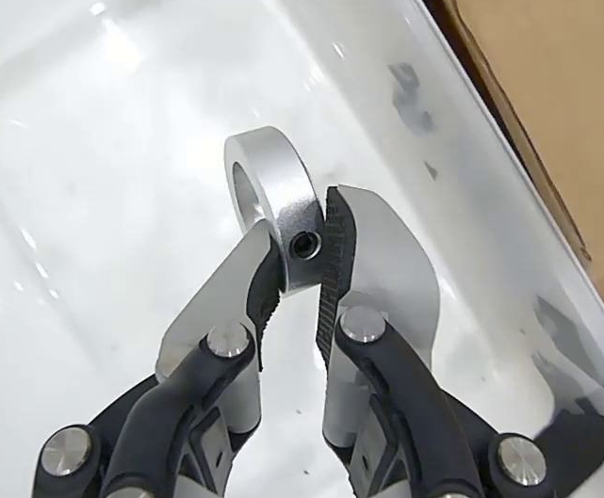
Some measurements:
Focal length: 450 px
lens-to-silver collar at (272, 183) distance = 0.11 metres
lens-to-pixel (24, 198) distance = 0.22 metres
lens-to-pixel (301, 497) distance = 0.23 metres
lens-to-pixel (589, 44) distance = 0.16 metres
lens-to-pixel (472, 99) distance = 0.13 metres
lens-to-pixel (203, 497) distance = 0.06 metres
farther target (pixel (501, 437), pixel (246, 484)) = pixel (246, 484)
